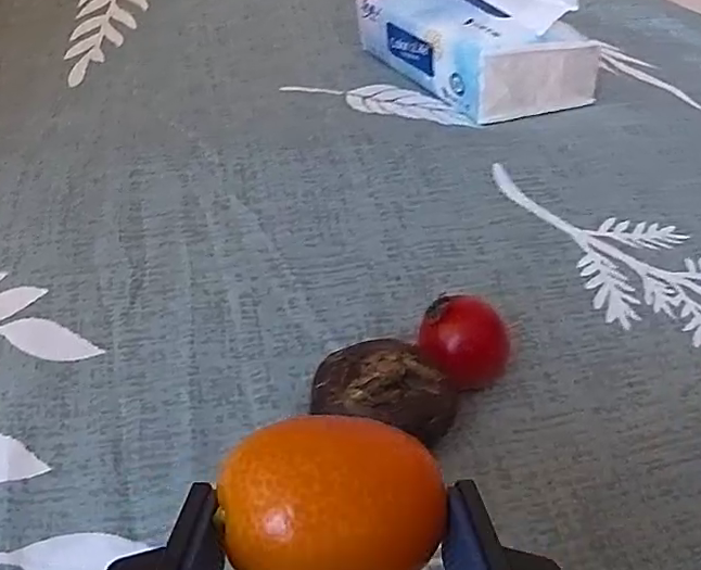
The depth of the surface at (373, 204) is 28 cm.
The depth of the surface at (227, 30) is 42 cm.
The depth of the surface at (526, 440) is 20 cm.
